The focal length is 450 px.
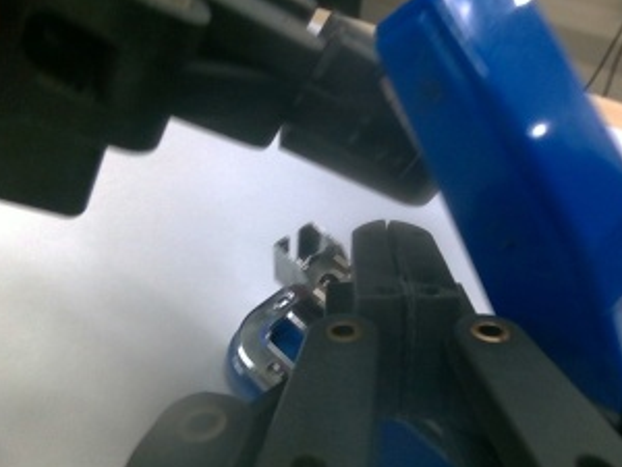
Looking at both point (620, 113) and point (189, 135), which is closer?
point (189, 135)

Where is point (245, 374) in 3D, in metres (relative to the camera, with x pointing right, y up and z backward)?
(-0.018, -0.040, -0.129)

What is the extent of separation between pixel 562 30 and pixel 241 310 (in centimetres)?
133.6

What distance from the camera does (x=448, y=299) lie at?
3.35 inches

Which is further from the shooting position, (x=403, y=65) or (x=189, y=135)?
(x=189, y=135)

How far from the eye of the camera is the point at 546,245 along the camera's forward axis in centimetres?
7.6

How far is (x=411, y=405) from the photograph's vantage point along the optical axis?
0.088m

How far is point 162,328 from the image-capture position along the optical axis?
0.154 m

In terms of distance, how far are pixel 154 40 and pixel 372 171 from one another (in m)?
0.043

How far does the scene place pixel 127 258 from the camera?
0.179 metres

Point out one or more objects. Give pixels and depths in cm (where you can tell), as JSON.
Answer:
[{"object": "chrome staple channel", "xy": [293, 260]}, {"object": "blue lid", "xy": [531, 189], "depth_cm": 7.3}]

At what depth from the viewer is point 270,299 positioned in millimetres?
142

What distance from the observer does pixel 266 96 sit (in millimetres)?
64

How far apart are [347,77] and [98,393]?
0.120 m

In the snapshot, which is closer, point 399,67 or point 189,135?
point 399,67

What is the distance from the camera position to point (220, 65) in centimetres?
5.7

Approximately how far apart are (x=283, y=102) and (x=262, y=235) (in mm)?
126

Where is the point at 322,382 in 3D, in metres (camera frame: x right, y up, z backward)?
(0.002, -0.021, -0.065)
